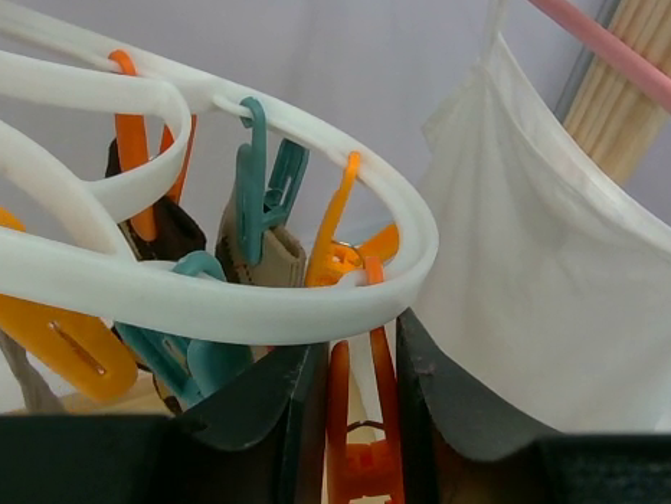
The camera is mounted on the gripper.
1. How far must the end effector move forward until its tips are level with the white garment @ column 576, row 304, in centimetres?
About 12 centimetres
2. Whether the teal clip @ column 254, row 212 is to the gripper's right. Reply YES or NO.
NO
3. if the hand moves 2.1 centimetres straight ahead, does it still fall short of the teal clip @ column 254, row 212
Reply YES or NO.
YES
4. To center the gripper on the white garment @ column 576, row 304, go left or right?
Right
